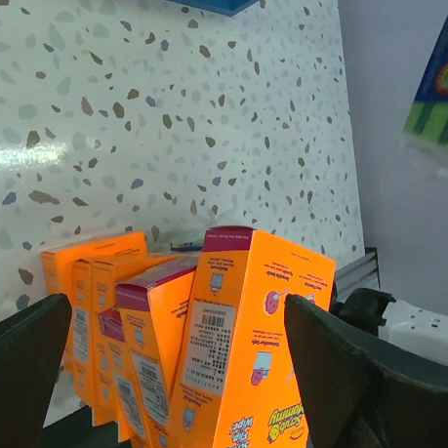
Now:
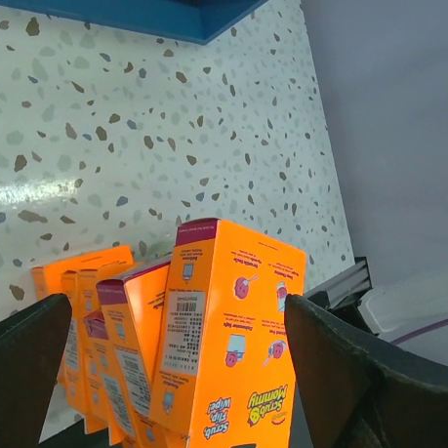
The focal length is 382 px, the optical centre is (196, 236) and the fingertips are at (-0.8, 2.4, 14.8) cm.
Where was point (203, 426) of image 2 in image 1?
[225, 446]
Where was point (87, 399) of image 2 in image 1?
[95, 392]
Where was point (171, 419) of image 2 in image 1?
[191, 437]
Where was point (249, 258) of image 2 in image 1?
[281, 270]
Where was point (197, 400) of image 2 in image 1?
[221, 420]
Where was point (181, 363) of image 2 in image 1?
[204, 380]
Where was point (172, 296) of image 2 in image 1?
[197, 306]
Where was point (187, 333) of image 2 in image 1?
[213, 349]
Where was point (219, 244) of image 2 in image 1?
[252, 257]
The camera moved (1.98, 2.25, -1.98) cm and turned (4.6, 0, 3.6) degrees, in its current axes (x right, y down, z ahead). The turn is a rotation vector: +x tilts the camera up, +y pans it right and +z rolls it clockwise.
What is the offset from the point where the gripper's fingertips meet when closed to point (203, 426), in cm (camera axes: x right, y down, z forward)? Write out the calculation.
Match in image 1: (225, 446)
Lens distortion: small
Corrected for the turn = (225, 446) rotated by (-4.6, 0, -3.6) degrees = (241, 485)
Shift in y = 485 - 426 = 59 px
Pixels from centre = 485 - 236 = 249 px
Depth = (focal length * move down - pixels from centre * move ahead) / shift = (382 * 2.25 - 249 * (-1.98)) / 59 = (859.5 - (-493.02)) / 59 = 1352.52 / 59 = 22.9 cm
Right of the camera = (x - centre x) * depth / focal length = (203 - 196) * 22.9 / 382 = 0.4 cm
Down from the camera = (y - centre y) * depth / focal length = (426 - 236) * 22.9 / 382 = 11.4 cm
Offset = (right, down, depth) - fingertips = (0.4, 11.4, 22.9) - (-0.8, 2.4, 14.8) = (1.2, 9.0, 8.1) cm
Between the fingers? no
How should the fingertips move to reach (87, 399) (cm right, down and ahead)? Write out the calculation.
Match in image 1: (95, 392)
Lens distortion: small
Corrected for the turn = (95, 392) rotated by (-4.6, 0, -3.6) degrees = (103, 435)
Shift in y = 435 - 399 = 36 px
Pixels from centre = 435 - 236 = 199 px
Depth = (focal length * move down - pixels from centre * move ahead) / shift = (382 * 2.25 - 199 * (-1.98)) / 36 = (859.5 - (-394.02)) / 36 = 1253.52 / 36 = 34.8 cm
Right of the camera ~ -10.0 cm
Down from the camera ~ 15.0 cm
Offset = (right, down, depth) - fingertips = (-10.0, 15.0, 34.8) - (-0.8, 2.4, 14.8) = (-9.2, 12.6, 20.0) cm
Between the fingers? no
